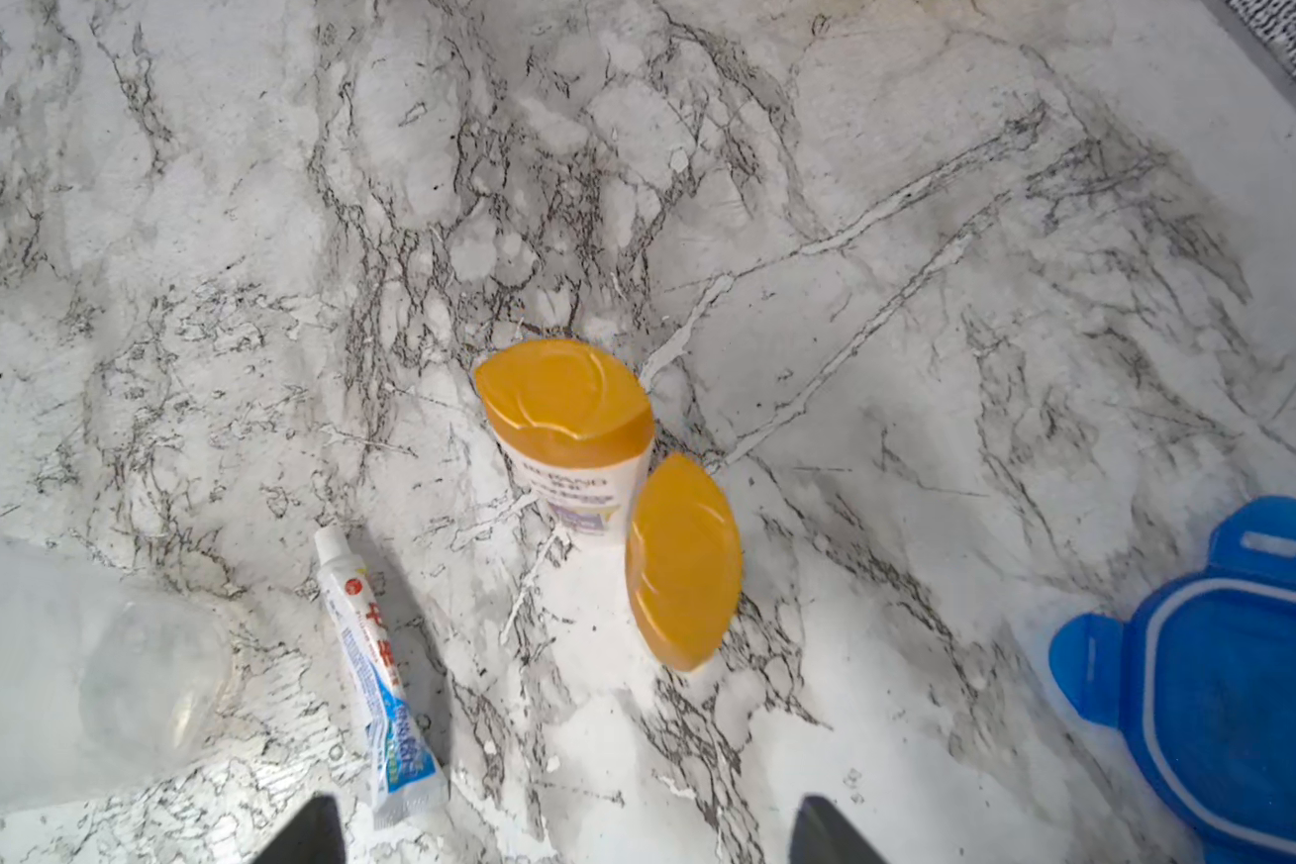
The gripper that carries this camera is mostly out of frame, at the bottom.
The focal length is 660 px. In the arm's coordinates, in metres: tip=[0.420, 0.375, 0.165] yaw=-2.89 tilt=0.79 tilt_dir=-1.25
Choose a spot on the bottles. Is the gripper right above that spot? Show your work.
Bottles: at (570, 425)
Spot straight below the gripper: (607, 761)
Offset right in the image ≈ -0.003 m
Offset up in the image ≈ 0.071 m
Image right, in the arm's axes = (cos(yaw), sin(yaw)) = (cos(-2.89), sin(-2.89)) = (-0.969, -0.249)
Image up, in the arm's axes = (-sin(yaw), cos(yaw)) = (0.249, -0.969)
Move = offset right * image right + offset up * image up = -0.003 * (-0.969, -0.249) + 0.071 * (0.249, -0.969) = (0.021, -0.068) m
Goal = tip + move = (0.420, 0.375) + (0.021, -0.068) = (0.441, 0.307) m
Distance to move = sqrt(0.021^2 + (-0.068)^2) = 0.071 m
Lined up (within 0.02 m)? 0.071 >= 0.02, so no
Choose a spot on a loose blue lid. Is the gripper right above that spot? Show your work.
Loose blue lid: at (1279, 721)
Spot straight below the gripper: (607, 761)
Offset right in the image ≈ 0.216 m
Offset up in the image ≈ 0.014 m
Image right, in the arm's axes = (cos(yaw), sin(yaw)) = (cos(-2.89), sin(-2.89)) = (-0.969, -0.249)
Image up, in the arm's axes = (-sin(yaw), cos(yaw)) = (0.249, -0.969)
Move = offset right * image right + offset up * image up = 0.216 * (-0.969, -0.249) + 0.014 * (0.249, -0.969) = (-0.206, -0.067) m
Goal = tip + move = (0.420, 0.375) + (-0.206, -0.067) = (0.214, 0.308) m
Distance to move = sqrt((-0.206)^2 + (-0.067)^2) = 0.217 m
Lined up (within 0.02 m)? 0.217 >= 0.02, so no
